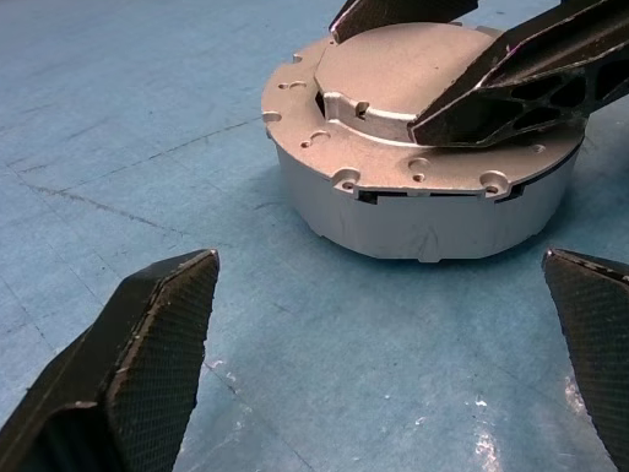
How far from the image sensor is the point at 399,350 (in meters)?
0.116

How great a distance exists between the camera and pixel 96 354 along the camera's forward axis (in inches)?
2.60

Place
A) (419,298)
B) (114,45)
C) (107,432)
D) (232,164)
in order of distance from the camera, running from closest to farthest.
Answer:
(107,432) < (419,298) < (232,164) < (114,45)

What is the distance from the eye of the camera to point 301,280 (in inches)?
5.32

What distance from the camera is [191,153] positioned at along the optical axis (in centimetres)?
18.8

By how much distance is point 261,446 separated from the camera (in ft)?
0.337

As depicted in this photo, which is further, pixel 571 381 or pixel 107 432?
pixel 571 381

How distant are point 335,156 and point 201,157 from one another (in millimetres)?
78

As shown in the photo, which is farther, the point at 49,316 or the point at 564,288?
the point at 49,316

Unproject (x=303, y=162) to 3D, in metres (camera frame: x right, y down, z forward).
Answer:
(-0.003, -0.019, 0.125)

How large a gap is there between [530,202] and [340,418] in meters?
0.070

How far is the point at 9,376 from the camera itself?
122 mm

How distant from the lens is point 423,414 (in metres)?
0.104

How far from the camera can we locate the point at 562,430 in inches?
3.86

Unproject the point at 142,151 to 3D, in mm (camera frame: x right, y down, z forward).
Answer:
(-67, -33, 193)

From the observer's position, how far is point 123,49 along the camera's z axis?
0.275 m

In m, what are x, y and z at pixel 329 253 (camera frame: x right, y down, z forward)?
(0.004, 0.005, 0.142)

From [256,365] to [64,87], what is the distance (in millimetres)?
199

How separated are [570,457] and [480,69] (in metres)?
0.085

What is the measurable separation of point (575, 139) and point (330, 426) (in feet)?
0.302

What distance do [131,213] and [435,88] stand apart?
0.106 meters

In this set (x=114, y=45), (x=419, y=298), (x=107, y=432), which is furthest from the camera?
(x=114, y=45)

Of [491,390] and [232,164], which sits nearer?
[491,390]
